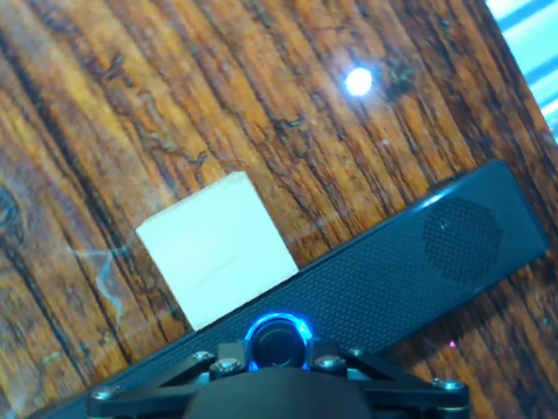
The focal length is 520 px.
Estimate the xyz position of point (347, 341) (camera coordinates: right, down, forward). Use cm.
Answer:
(3.6, 7.0, 27.7)

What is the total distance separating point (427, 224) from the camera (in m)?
0.284

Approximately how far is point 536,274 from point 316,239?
0.155 meters

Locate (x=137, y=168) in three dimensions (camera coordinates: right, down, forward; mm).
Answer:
(-83, -24, 308)

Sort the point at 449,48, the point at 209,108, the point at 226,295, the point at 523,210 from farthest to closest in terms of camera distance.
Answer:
the point at 449,48 → the point at 209,108 → the point at 523,210 → the point at 226,295

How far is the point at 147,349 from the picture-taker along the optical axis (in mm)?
317

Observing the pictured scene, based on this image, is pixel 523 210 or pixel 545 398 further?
pixel 545 398

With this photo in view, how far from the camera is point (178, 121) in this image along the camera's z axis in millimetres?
310

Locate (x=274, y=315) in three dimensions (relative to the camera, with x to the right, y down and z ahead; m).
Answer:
(-0.002, 0.056, 0.276)

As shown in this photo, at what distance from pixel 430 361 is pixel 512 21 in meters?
0.230

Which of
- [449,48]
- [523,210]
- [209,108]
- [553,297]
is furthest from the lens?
[553,297]

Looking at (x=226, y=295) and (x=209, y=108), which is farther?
(x=209, y=108)

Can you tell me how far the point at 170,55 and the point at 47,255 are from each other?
0.442ft

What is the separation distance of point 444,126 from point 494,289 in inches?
4.46

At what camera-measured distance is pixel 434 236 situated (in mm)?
284

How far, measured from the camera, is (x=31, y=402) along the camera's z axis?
30.8cm

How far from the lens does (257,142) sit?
319 mm

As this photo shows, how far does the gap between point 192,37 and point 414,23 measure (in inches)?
5.47

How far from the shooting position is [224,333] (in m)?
0.271

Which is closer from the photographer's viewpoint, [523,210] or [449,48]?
[523,210]

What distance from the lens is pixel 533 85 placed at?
0.348 metres

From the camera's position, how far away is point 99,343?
0.311 m

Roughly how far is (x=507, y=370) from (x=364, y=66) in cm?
22.6
